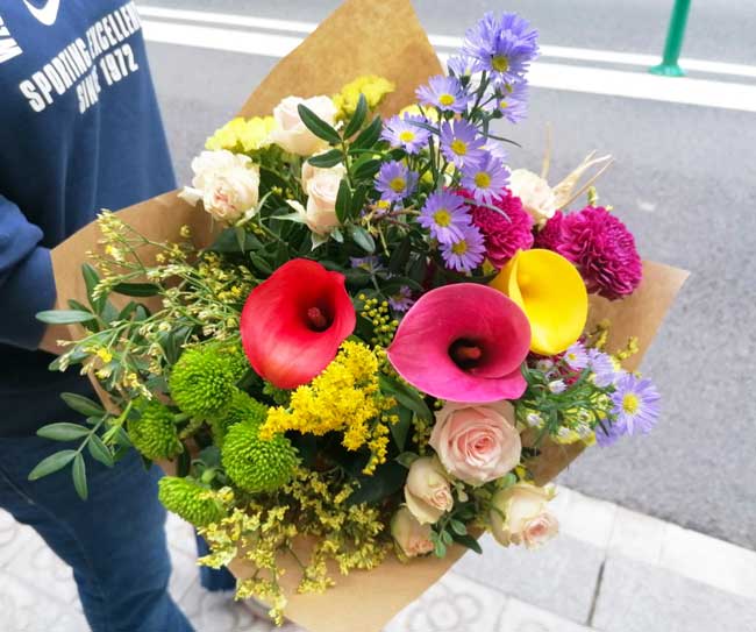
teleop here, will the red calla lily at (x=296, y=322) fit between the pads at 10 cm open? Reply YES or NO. YES
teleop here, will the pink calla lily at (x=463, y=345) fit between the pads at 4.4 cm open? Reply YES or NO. NO
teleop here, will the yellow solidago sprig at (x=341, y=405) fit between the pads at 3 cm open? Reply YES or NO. NO
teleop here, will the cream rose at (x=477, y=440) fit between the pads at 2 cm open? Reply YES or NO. NO
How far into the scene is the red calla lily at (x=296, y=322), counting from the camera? 65.0 cm
